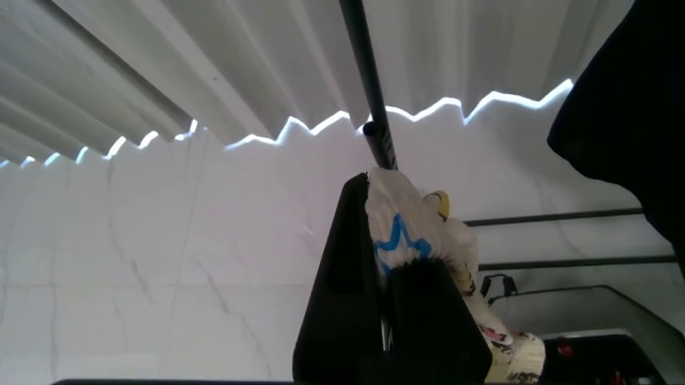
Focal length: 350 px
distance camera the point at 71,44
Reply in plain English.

From the viewpoint of this photo, the point at 71,44 is 105 centimeters away.

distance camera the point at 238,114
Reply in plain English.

From the viewpoint of this photo, the point at 238,114 is 135 centimeters away.

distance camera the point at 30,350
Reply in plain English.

From the viewpoint of this photo, the point at 30,350 is 138 centimeters away.

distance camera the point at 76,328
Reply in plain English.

From the viewpoint of this photo, the point at 76,328 is 136 centimeters away.

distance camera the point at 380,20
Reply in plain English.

From the viewpoint of this photo, the point at 380,20 is 99 centimeters away.

